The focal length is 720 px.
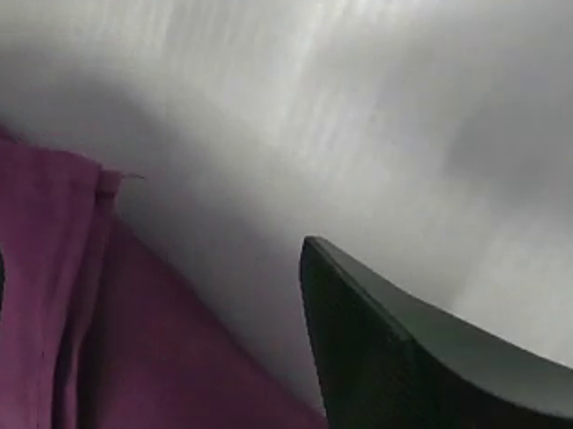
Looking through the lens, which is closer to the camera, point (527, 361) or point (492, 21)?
point (527, 361)

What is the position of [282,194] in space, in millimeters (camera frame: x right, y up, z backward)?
(-1, 5, -191)

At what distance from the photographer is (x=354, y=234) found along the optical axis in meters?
0.185

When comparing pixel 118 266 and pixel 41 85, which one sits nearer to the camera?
pixel 118 266

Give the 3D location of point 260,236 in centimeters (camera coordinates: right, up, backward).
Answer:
(-0.8, -0.6, -20.1)

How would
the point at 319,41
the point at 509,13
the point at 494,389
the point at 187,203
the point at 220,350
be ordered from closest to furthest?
the point at 494,389
the point at 509,13
the point at 319,41
the point at 220,350
the point at 187,203

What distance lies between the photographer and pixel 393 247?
0.592 feet

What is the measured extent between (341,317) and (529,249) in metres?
0.059

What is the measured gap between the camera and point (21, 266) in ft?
0.582

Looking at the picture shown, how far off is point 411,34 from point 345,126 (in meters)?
0.028

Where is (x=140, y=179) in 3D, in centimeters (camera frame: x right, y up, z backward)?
(-4.5, 1.1, -21.5)

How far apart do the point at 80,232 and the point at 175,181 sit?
0.040 meters

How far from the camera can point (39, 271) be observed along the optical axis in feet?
0.577

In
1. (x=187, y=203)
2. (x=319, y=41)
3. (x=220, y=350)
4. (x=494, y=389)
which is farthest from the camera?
(x=187, y=203)

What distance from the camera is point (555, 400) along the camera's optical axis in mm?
70

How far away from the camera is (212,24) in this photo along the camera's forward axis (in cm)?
17.8

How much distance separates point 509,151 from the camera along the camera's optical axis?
0.511ft

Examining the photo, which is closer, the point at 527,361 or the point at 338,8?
the point at 527,361

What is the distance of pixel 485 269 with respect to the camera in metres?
0.171

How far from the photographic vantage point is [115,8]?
0.629ft

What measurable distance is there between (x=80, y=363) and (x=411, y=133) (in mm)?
96

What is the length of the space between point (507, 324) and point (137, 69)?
114mm

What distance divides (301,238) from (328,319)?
0.063m
